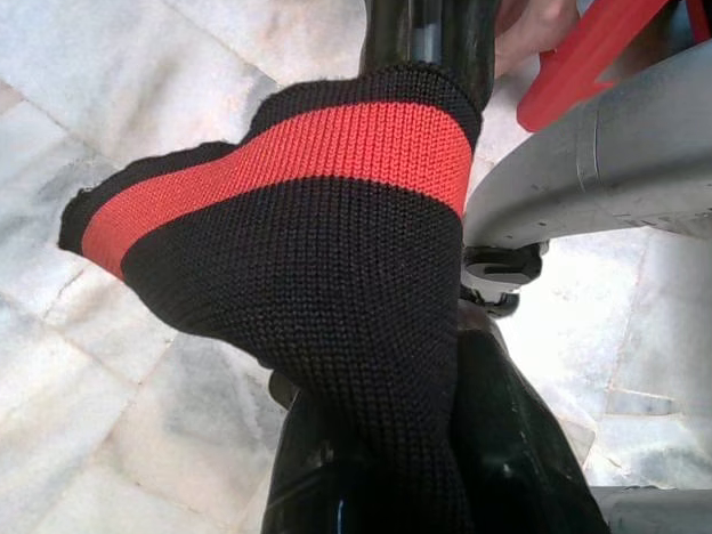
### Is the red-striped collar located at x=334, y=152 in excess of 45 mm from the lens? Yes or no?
Yes

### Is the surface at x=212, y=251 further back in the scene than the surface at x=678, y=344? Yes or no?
No

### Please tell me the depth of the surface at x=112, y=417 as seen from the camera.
Close to 727 mm.

